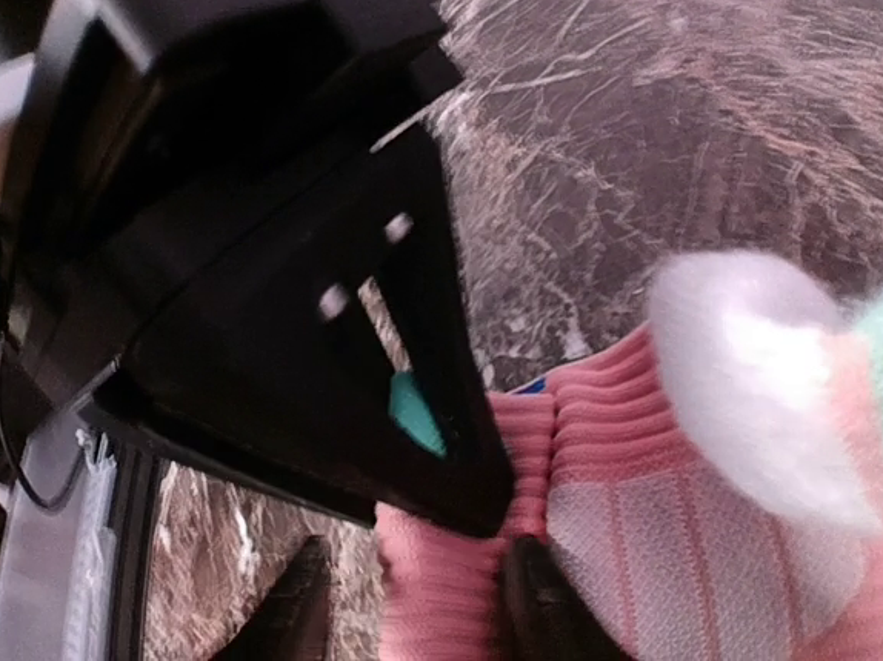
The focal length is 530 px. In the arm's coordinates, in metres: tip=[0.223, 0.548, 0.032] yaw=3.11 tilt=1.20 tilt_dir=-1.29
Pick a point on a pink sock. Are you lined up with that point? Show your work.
Pink sock: pixel (440, 575)
Where the gripper would land if it went straight down: (422, 560)
Error right in the picture: about 0.004 m
Error up in the picture: about -0.004 m
Picture right, in the arm's axes = (cos(yaw), sin(yaw)) = (cos(3.11), sin(3.11)) = (-1.000, 0.032)
Picture up, in the arm's axes = (-sin(yaw), cos(yaw)) = (-0.032, -1.000)
Move = error right * picture right + error up * picture up = 0.004 * (-1.000, 0.032) + (-0.004) * (-0.032, -1.000) = (-0.004, 0.004) m
New position = tip + move = (0.223, 0.548) + (-0.004, 0.004) = (0.219, 0.552) m
Length of the move = sqrt((-0.004)^2 + 0.004^2) = 0.006 m
Lined up (within 0.02 m)? 0.006 < 0.02, so yes
